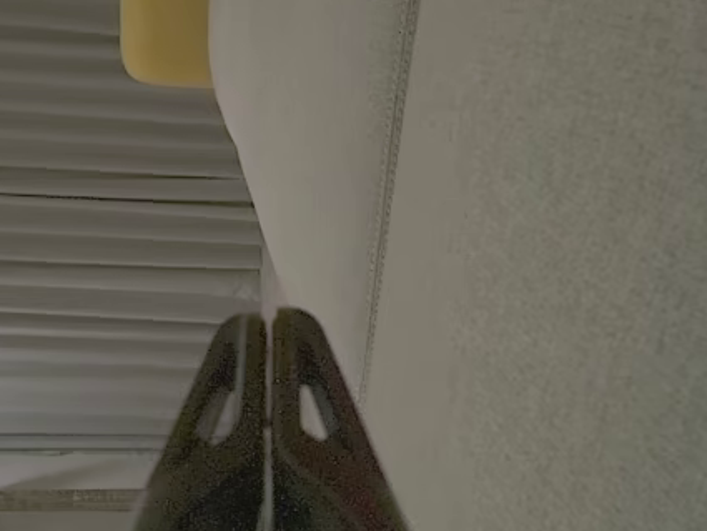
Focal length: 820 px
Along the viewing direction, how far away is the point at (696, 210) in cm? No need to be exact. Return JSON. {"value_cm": 18}
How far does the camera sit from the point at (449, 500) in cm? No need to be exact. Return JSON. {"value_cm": 30}
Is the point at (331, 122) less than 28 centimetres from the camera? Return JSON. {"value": false}
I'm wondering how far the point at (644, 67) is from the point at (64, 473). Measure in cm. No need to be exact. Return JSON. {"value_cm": 419}
